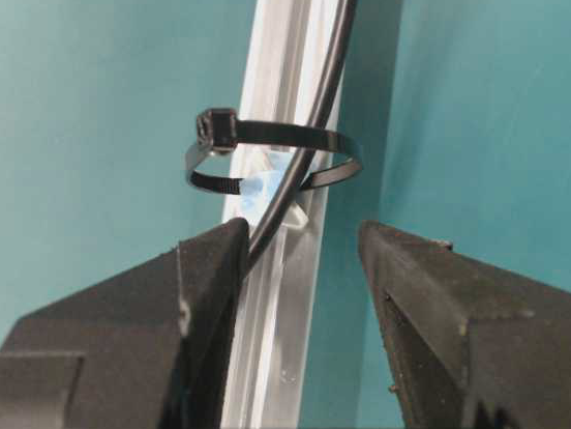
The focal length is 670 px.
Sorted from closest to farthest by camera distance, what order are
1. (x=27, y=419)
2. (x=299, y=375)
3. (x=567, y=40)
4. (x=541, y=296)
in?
(x=27, y=419) < (x=541, y=296) < (x=299, y=375) < (x=567, y=40)

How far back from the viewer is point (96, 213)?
8.58 inches

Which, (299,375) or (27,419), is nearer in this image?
(27,419)

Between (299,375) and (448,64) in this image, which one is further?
(448,64)

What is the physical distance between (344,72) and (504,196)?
70mm

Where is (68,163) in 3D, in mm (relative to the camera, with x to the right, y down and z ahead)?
(-71, -17, 220)

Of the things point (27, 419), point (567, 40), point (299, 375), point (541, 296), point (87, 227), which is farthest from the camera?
point (567, 40)

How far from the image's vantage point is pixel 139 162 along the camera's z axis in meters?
0.222

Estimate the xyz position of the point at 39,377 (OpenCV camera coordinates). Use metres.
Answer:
(-0.026, 0.017, 0.070)

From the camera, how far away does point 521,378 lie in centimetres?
7.1

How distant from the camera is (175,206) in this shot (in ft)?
0.723

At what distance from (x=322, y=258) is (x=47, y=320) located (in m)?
0.148

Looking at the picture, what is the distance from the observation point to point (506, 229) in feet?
0.754

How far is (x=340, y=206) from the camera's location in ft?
0.742

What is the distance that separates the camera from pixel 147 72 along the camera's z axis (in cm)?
22.8

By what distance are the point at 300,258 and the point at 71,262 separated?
0.076 metres

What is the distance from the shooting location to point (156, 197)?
220 millimetres

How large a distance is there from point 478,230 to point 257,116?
0.282 feet

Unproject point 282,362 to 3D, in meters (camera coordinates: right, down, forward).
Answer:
(-0.001, 0.041, 0.185)

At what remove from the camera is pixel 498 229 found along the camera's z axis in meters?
0.230

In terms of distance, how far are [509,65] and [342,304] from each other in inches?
4.11
